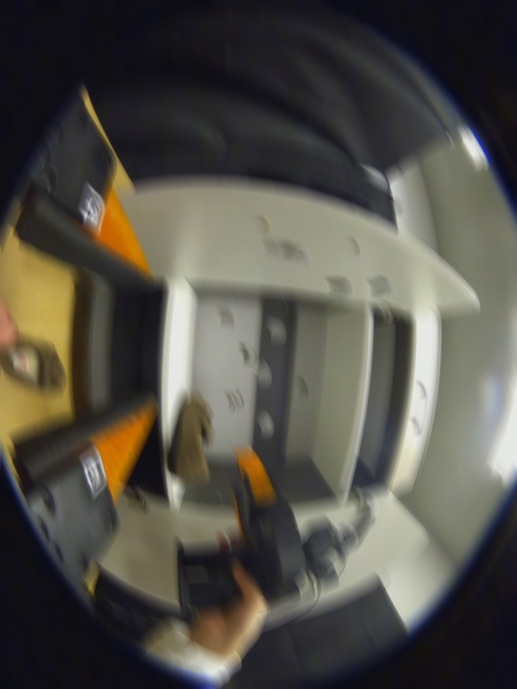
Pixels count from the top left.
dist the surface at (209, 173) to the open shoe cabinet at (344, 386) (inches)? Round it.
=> 42 inches
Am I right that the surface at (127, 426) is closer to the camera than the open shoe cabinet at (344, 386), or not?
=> Yes
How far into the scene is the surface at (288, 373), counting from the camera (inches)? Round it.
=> 29 inches
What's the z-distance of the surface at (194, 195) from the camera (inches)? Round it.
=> 5 inches
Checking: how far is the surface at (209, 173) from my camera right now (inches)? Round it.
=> 32 inches
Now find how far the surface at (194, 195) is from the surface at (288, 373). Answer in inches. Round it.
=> 26 inches
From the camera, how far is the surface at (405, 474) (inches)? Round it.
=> 20 inches
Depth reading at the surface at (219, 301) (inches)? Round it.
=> 28 inches
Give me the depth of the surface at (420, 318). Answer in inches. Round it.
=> 20 inches
